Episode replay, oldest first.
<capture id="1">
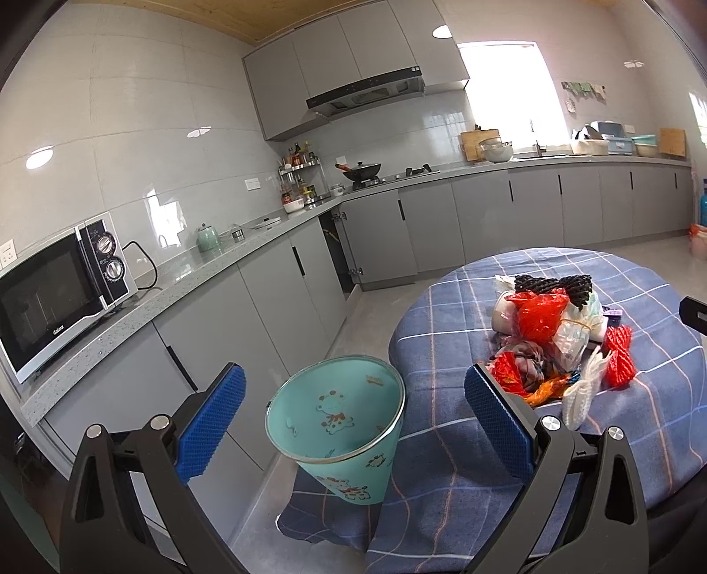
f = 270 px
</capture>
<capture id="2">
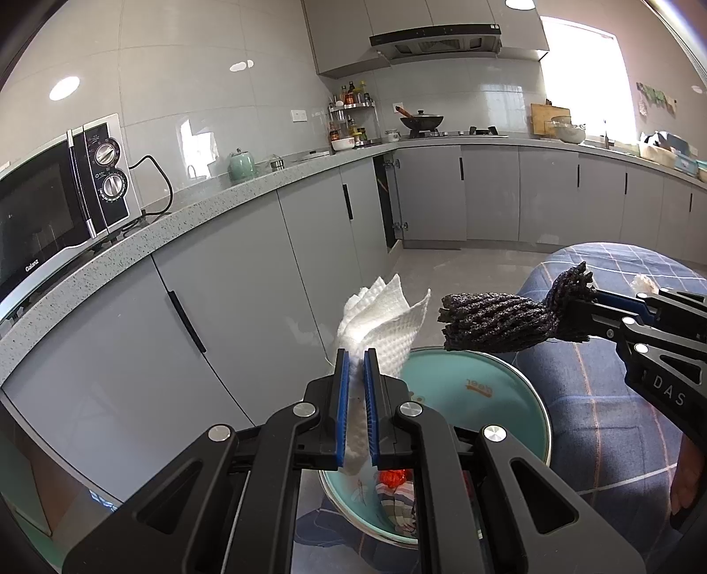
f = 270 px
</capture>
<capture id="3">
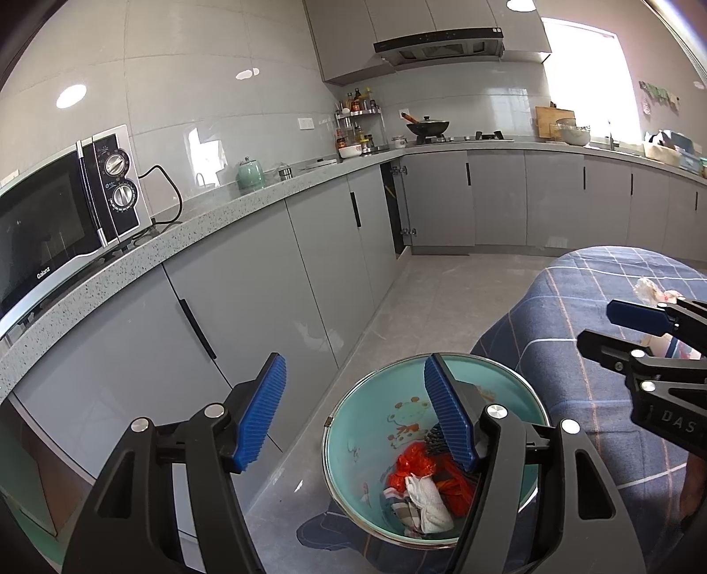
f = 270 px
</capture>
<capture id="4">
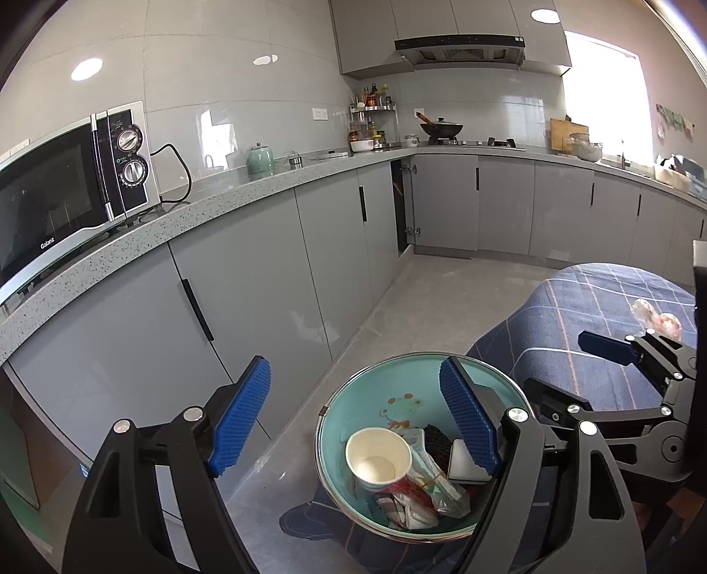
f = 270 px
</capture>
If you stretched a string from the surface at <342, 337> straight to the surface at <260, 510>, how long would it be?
roughly 0.74 m

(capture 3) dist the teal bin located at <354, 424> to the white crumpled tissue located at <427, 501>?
Around 0.17 m, point to point.

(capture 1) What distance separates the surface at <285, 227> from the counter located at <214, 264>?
Best guess: 0.49 m.

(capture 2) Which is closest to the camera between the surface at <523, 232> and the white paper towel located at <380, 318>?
The white paper towel located at <380, 318> sits closer.

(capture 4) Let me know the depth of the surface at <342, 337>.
Depth: 1.11 m.

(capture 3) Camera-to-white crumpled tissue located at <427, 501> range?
Its depth is about 0.28 m.

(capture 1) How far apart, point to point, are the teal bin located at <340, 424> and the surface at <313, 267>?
roughly 1.02 m

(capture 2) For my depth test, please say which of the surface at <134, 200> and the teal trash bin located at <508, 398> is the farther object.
The surface at <134, 200>, by depth.

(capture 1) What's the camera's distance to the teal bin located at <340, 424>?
The teal bin located at <340, 424> sits about 0.52 m away.

